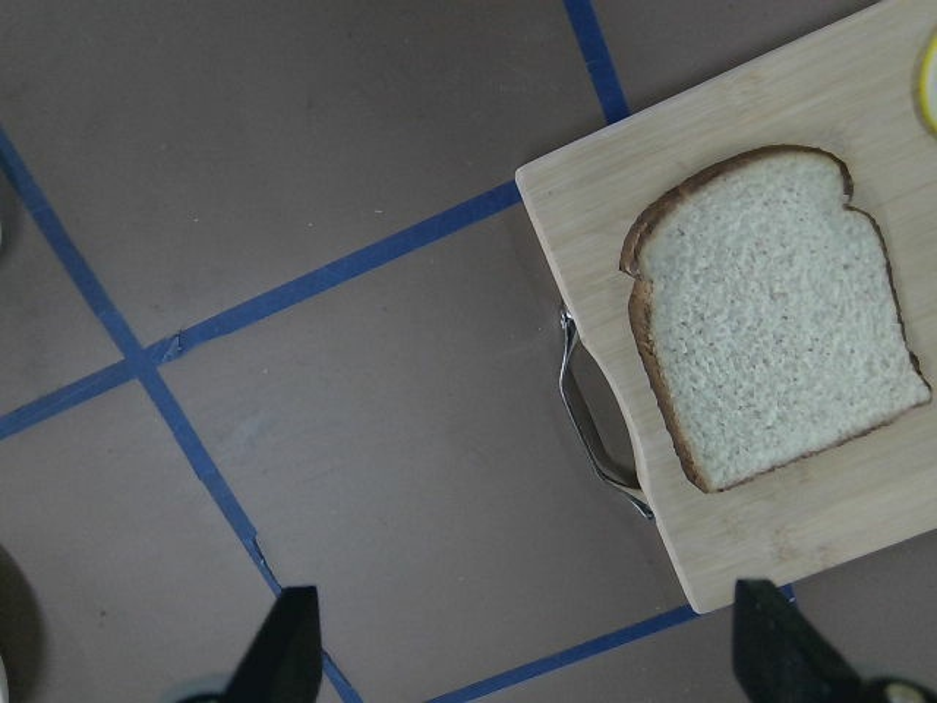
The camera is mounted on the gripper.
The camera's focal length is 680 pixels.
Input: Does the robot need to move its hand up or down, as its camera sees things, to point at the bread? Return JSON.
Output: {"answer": "up"}
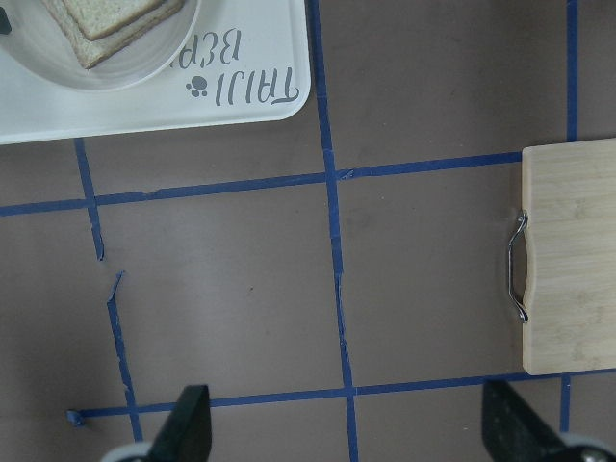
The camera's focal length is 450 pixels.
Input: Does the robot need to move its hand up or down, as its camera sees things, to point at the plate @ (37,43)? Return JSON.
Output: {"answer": "up"}
